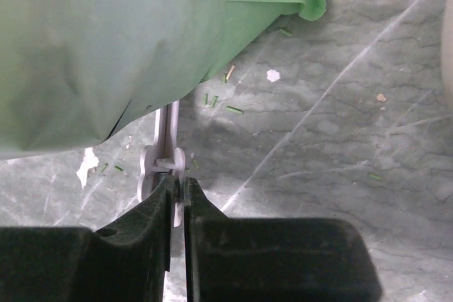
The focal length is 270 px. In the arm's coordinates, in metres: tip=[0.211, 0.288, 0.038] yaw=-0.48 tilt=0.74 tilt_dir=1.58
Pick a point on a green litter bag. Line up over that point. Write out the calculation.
Green litter bag: pixel (44, 70)
Going straight down, the gripper lands at: (201, 168)
Error right in the picture ≈ -0.008 m
Error up in the picture ≈ 0.057 m
Picture right, in the arm's axes = (cos(yaw), sin(yaw)) = (cos(-0.48), sin(-0.48)) = (0.887, -0.462)
Picture up, in the arm's axes = (-sin(yaw), cos(yaw)) = (0.462, 0.887)
Move = error right × picture right + error up × picture up = -0.008 × (0.887, -0.462) + 0.057 × (0.462, 0.887) = (0.019, 0.054) m
New position = tip + move = (0.211, 0.288) + (0.019, 0.054) = (0.230, 0.342) m
Distance to move = √(0.019² + 0.054²) = 0.057 m
Lined up already (within 0.02 m)? 0.057 ≥ 0.02, so no
